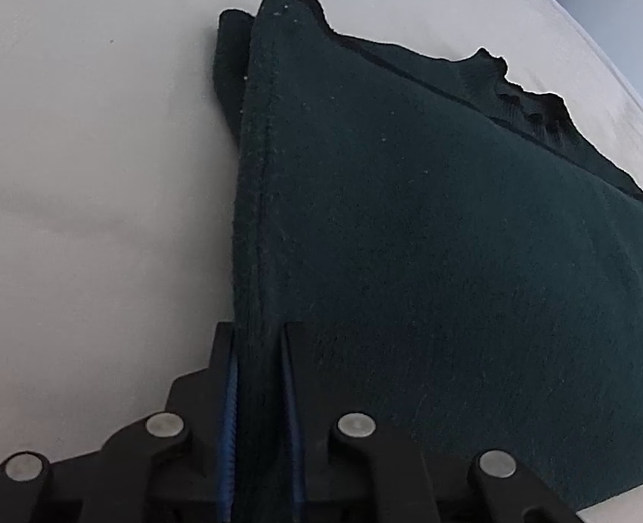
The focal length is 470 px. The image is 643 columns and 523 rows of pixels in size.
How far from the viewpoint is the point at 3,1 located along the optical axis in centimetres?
16.2

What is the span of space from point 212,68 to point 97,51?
0.055 m

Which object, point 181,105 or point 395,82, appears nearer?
point 181,105

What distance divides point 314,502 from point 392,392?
7.0 cm

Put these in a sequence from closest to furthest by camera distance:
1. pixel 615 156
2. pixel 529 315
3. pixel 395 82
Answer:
pixel 529 315, pixel 395 82, pixel 615 156

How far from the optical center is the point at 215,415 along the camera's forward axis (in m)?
0.085

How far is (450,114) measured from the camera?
0.238 meters

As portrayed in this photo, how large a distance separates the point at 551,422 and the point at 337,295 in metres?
0.104

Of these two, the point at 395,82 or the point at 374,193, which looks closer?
the point at 374,193

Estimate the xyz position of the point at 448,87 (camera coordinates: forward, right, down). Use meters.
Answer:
(0.275, 0.084, -0.108)

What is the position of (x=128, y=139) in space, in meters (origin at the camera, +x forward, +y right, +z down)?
(0.153, -0.069, -0.044)

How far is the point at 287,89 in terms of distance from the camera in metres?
0.180

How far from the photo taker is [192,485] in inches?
2.75

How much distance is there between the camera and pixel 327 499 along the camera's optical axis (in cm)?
7.1

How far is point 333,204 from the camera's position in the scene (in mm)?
160

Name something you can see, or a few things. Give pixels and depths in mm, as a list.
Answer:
- green garment (445,266): 171 mm

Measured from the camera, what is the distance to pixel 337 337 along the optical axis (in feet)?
0.444

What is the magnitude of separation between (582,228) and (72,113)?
0.887ft
